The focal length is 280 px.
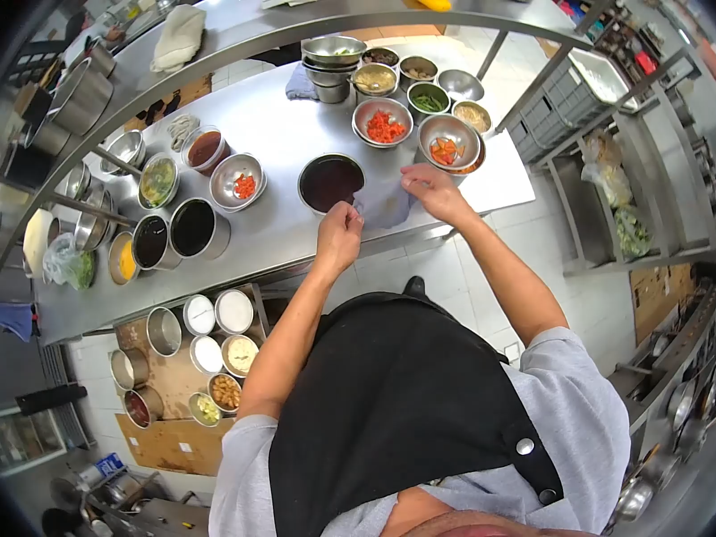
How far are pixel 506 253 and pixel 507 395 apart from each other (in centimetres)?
26.4

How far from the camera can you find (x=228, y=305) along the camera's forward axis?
71.1cm

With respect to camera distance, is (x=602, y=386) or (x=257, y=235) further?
(x=257, y=235)

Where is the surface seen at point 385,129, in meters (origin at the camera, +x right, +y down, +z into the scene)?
(0.074, -0.385, 0.693)

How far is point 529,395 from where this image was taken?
208 mm

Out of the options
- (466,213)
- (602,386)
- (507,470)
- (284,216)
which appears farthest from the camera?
(284,216)

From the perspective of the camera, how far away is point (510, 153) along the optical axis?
0.732 meters

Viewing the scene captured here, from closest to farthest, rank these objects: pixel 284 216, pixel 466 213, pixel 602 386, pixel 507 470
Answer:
pixel 507 470
pixel 602 386
pixel 466 213
pixel 284 216

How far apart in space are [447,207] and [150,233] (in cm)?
77.1

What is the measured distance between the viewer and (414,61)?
0.672 metres

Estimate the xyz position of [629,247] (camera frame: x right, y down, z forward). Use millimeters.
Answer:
(1482, -123, 944)

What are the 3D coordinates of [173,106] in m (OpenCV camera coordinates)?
(-1.681, -1.456, 1.749)

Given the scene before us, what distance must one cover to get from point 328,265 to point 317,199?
383 mm

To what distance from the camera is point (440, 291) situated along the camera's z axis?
1.556 meters

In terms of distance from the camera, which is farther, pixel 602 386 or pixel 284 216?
pixel 284 216

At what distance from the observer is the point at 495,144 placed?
0.738m

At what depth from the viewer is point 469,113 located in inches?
26.11

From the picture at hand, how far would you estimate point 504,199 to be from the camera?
0.715 m

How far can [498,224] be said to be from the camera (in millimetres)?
1640

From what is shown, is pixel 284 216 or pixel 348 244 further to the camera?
pixel 284 216

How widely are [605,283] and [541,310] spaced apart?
6.417 feet

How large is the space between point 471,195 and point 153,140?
3.631 feet

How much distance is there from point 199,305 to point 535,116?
1973mm
